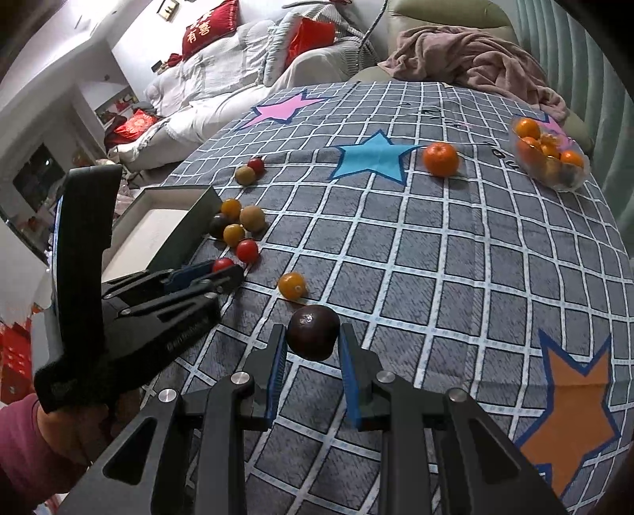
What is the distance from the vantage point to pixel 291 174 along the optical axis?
280mm

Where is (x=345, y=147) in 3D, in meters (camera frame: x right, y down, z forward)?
(0.042, -0.149, 0.267)

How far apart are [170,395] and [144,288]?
0.132 metres

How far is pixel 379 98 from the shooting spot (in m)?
0.373

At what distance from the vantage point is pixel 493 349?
0.391 feet

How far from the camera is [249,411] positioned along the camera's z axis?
64 mm

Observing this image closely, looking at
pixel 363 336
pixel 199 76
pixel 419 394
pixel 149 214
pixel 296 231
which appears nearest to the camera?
pixel 419 394

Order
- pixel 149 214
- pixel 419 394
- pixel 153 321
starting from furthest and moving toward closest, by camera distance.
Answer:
pixel 149 214, pixel 153 321, pixel 419 394

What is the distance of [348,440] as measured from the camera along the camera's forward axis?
0.386ft

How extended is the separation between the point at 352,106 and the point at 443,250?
1.157 feet

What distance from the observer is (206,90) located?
1481 millimetres

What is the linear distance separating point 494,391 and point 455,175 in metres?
0.209

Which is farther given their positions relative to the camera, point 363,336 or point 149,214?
point 149,214

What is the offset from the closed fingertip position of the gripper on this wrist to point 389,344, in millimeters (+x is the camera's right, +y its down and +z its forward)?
(49, 10, 16)

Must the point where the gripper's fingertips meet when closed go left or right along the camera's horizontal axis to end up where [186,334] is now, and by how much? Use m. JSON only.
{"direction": "left", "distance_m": 0.064}

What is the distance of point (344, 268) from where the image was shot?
0.185 m

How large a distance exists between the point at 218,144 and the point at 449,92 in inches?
19.75

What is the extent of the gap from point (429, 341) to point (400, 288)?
0.144 feet

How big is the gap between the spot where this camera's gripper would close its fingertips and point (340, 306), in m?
0.046

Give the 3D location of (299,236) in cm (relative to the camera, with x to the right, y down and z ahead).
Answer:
(-1.0, -3.0, 21.7)

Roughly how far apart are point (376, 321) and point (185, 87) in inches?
100.45

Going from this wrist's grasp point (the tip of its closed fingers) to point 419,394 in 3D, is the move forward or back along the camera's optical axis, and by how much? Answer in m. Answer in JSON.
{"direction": "back", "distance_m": 0.061}

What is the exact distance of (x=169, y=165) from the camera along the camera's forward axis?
6.448 feet

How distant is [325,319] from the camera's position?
0.114 metres

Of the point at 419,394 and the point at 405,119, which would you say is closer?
the point at 419,394

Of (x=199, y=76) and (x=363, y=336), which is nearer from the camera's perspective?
(x=363, y=336)

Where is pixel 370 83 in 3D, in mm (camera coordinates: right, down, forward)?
(144, -450, 447)
